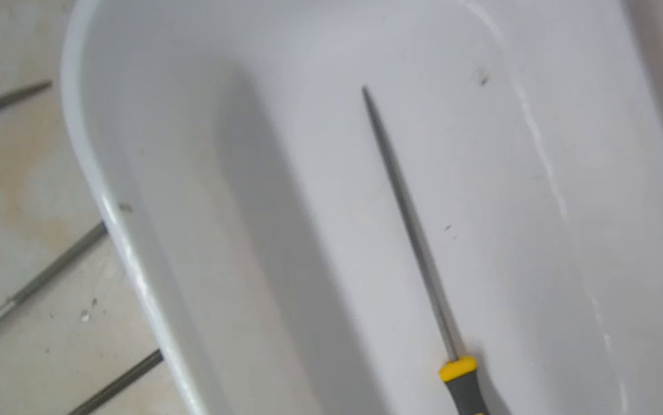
the box at (81, 44) camera distance: 0.16 m
camera-to-file at (417, 241) distance: 0.19 m
